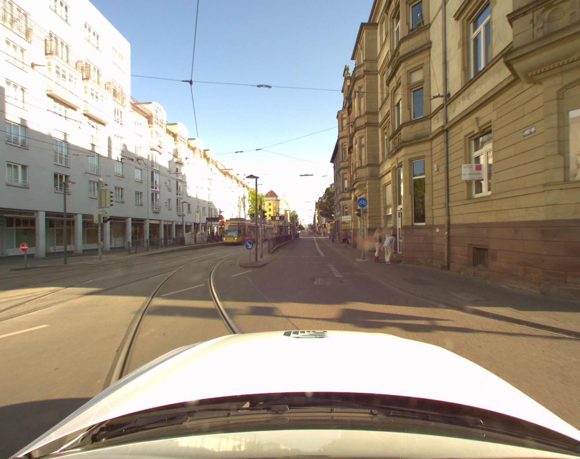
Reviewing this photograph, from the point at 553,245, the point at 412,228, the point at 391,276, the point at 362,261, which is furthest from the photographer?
the point at 362,261

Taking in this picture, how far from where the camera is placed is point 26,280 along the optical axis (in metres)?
7.96

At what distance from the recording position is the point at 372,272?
10230 mm

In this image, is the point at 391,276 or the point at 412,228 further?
the point at 412,228

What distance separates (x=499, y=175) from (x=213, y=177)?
54094mm

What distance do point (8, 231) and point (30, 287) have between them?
2181cm

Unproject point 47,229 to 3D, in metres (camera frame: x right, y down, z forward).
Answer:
(-21.32, 0.01, 24.73)

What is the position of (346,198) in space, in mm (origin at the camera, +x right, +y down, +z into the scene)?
(7165, -3837, 33361)

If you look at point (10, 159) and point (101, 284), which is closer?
point (101, 284)

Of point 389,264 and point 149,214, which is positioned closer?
point 389,264

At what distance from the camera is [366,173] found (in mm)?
20132

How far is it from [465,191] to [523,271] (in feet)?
11.3

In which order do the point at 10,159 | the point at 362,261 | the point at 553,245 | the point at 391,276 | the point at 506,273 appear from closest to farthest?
1. the point at 553,245
2. the point at 506,273
3. the point at 391,276
4. the point at 362,261
5. the point at 10,159

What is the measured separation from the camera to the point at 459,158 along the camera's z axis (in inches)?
369

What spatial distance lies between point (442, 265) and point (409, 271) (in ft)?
4.91

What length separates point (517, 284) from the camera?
6607 millimetres

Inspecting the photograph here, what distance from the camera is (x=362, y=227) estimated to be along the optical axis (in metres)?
22.3

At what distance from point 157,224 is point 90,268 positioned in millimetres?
32880

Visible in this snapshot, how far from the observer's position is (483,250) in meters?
8.39

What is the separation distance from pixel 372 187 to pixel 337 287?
14.4m

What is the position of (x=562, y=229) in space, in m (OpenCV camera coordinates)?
(5.93, 0.00, 5.54)

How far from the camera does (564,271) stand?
5530mm

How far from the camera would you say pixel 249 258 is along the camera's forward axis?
14.3 meters
